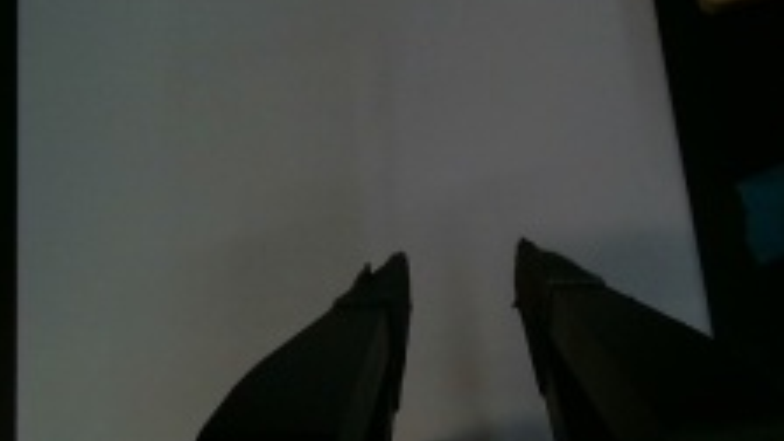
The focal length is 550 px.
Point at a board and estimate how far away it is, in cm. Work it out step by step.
Location: (299, 82)
Edge pixels: (19, 213), (687, 213)
Size in the image = 687 − 19 = 668 px
Actual size ≈ 29.1 cm
Depth = focal length × actual size ÷ size in the image = 550 × 29.1 ÷ 668 = 24.0 cm
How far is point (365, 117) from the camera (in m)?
0.23
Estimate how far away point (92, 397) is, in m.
0.23
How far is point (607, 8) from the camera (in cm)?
22.8
